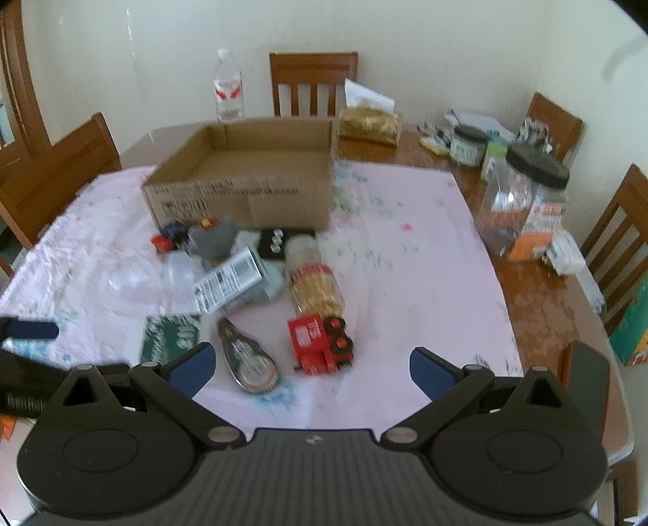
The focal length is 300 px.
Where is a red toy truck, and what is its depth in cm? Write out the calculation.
Pixel: (322, 346)
Edge pixels: (317, 314), (327, 373)
Size in pixels = √((327 - 317)² + (373 - 314)²) = 60 px
Actual size ≈ 5.2 cm
Distance from the camera = focal length × actual size / size in pixels = 300 × 5.2 / 60 = 26.0 cm
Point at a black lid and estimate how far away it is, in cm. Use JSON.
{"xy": [471, 134], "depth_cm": 48.2}
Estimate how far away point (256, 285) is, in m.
0.284
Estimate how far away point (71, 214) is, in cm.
45.4
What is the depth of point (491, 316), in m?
0.292
